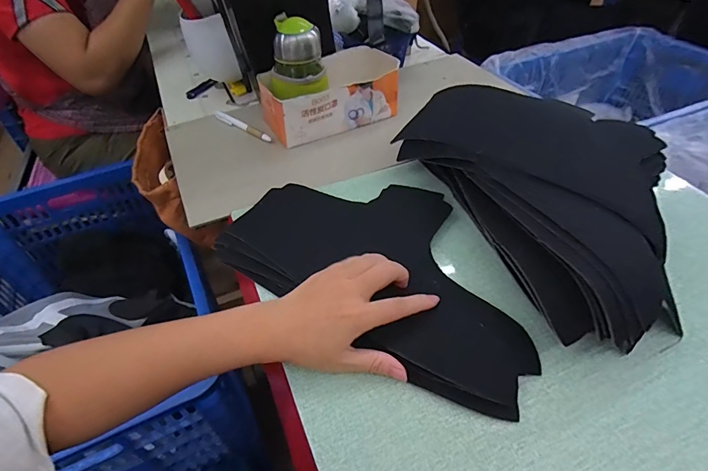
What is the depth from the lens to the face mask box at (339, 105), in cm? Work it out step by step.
Edges: (262, 113), (399, 72)
Actual size across the view ≈ 21.3 cm
Size in the image = √((399 − 262)² + (113 − 72)²) = 143 px
Focal length ≈ 390 px
Distance = focal length × actual size ÷ size in the image = 390 × 21.3 ÷ 143 = 58.1 cm
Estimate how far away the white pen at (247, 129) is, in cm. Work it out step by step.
Edges: (215, 113), (273, 141)
Actual size across the view ≈ 10.0 cm
Size in the image = √((273 − 215)² + (141 − 113)²) = 64 px
Distance = focal length × actual size ÷ size in the image = 390 × 10.0 ÷ 64 = 60.9 cm
